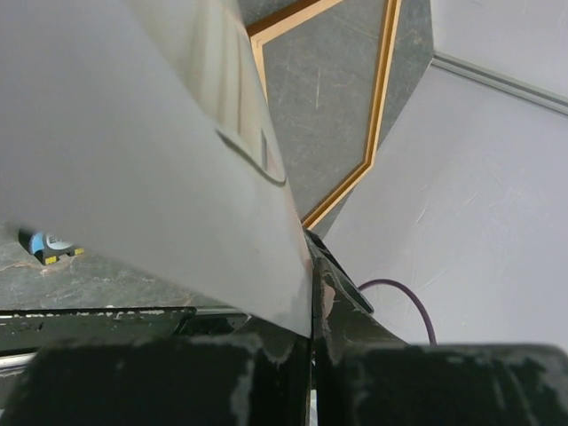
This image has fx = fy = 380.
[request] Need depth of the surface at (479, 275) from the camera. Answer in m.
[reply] 0.80
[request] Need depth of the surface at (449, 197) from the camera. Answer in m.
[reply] 0.86
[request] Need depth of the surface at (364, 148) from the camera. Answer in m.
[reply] 0.84
